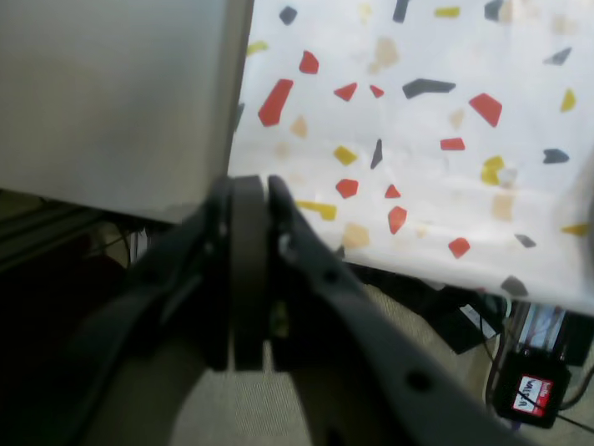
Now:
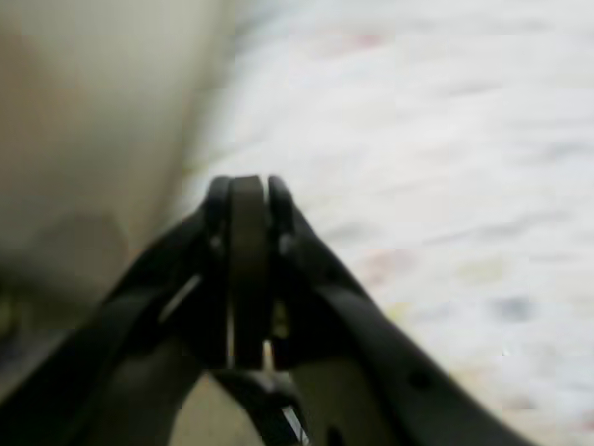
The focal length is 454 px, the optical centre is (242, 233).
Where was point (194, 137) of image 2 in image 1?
[250, 23]
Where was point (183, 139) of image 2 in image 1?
[240, 30]
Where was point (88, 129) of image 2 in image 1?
[151, 51]
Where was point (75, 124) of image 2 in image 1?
[139, 50]
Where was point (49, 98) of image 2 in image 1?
[111, 32]
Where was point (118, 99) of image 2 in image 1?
[169, 11]
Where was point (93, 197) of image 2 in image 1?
[172, 116]
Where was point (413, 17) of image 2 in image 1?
out of view
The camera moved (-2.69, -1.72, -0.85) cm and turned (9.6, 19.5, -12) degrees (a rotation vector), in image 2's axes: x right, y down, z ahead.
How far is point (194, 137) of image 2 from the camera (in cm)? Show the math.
Match in image 1: (250, 23)
Lens distortion: small
Without the rotation = (250, 23) rotated by (-9.6, -19.5, 12) degrees = (131, 94)
Parallax in x = 131 - 194 = -63 px
Pixels from centre = 131 - 242 = -111 px
Depth = (focal length * move right - pixels from centre * move ahead) / parallax = (454 * (-2.69) - (-111) * (-0.85)) / (-63) = (-1221.26 - 94.35) / (-63) = -1315.61 / (-63) = 20.9 cm
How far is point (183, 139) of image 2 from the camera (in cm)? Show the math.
Match in image 1: (240, 30)
Lens distortion: small
Without the rotation = (240, 30) rotated by (-9.6, -19.5, 12) degrees = (120, 97)
Parallax in x = 120 - 183 = -63 px
Pixels from centre = 120 - 242 = -122 px
Depth = (focal length * move right - pixels from centre * move ahead) / parallax = (454 * (-2.69) - (-122) * (-0.85)) / (-63) = (-1221.26 - 103.7) / (-63) = -1324.96 / (-63) = 21.0 cm
